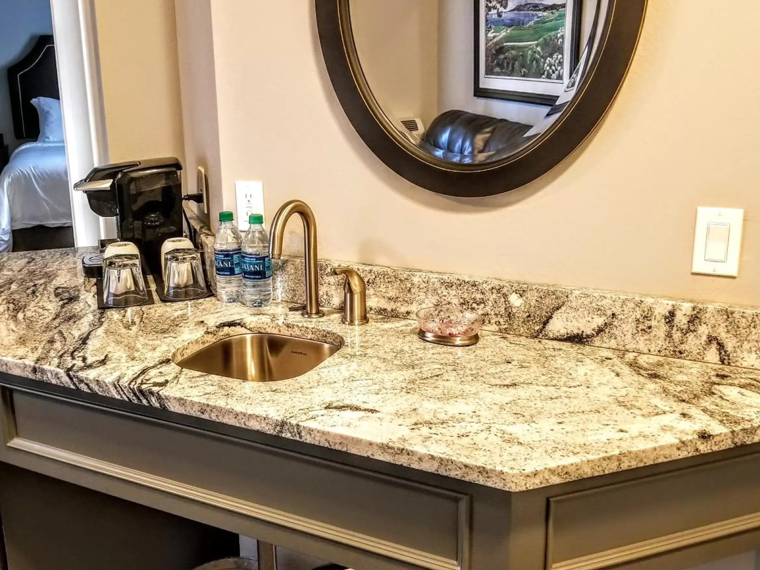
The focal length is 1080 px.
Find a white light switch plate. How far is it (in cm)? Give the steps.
Position in the image: (717, 241)
Edges: (713, 274), (721, 208)
Apparent size = sqrt((721 - 713)^2 + (274 - 208)^2) = 66 px
Physical size: about 12.0 cm
Distance = focal length * physical size / apparent size = 1080 * 12.0 / 66 = 196.4 cm
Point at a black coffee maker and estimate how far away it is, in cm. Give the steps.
Position in the image: (139, 201)
Edges: (99, 166), (183, 235)
Apparent size = sqrt((183 - 99)^2 + (235 - 166)^2) = 109 px
Physical size: about 26.5 cm
Distance = focal length * physical size / apparent size = 1080 * 26.5 / 109 = 262.6 cm
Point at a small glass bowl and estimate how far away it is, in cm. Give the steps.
Position in the image: (448, 325)
Edges: (418, 322), (480, 328)
Apparent size = sqrt((480 - 418)^2 + (328 - 322)^2) = 62 px
Physical size: about 12.2 cm
Distance = focal length * physical size / apparent size = 1080 * 12.2 / 62 = 212.5 cm
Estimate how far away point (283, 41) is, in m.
2.28
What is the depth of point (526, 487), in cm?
162.1
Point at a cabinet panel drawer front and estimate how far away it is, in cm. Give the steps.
Position in the image: (247, 479)
Edges: (3, 413), (469, 537)
Apparent size = sqrt((469 - 3)^2 + (537 - 413)^2) = 482 px
Physical size: about 83.3 cm
Distance = focal length * physical size / apparent size = 1080 * 83.3 / 482 = 186.6 cm
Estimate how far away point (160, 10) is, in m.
2.77
